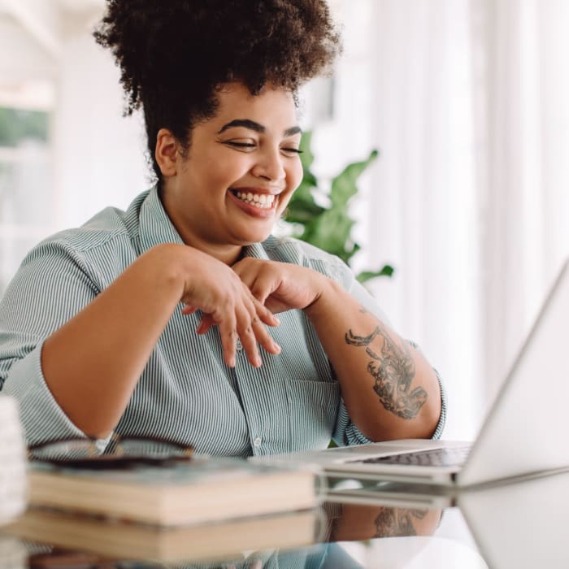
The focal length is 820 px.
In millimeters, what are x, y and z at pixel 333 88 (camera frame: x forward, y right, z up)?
(4262, 255, 1017)

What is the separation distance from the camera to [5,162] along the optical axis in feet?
17.6

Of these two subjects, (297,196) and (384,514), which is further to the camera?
(297,196)

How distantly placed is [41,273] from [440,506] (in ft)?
2.43

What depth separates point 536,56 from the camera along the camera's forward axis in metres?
2.88

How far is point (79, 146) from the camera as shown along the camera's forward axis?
5176mm

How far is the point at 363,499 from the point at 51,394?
41 centimetres

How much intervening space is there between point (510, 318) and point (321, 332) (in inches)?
65.9

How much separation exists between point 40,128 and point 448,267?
10.8 ft

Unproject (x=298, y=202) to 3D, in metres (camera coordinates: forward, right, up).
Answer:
(2.80, 0.05, 0.28)

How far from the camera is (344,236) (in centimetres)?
281

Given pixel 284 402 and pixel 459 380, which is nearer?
pixel 284 402

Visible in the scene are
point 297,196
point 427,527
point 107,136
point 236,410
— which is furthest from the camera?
point 107,136

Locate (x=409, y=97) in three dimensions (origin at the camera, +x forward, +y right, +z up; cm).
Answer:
(346, 52, 78)

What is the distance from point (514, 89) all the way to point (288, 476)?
2549 mm

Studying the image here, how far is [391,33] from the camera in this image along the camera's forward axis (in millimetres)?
3576

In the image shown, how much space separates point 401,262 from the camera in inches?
135

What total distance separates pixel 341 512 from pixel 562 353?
33 centimetres

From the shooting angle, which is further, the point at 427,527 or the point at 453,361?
the point at 453,361

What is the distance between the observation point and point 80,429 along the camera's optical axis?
1046mm

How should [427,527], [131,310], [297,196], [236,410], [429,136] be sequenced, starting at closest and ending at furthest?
[427,527], [131,310], [236,410], [297,196], [429,136]

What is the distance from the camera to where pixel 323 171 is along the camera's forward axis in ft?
14.0

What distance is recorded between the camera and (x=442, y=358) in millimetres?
3213
